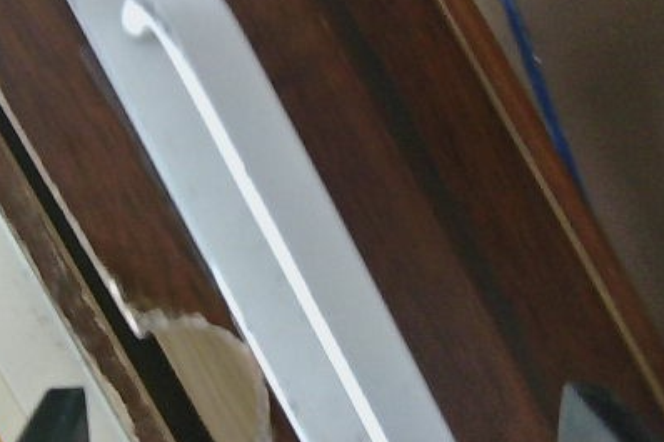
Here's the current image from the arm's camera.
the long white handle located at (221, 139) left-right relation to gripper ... left
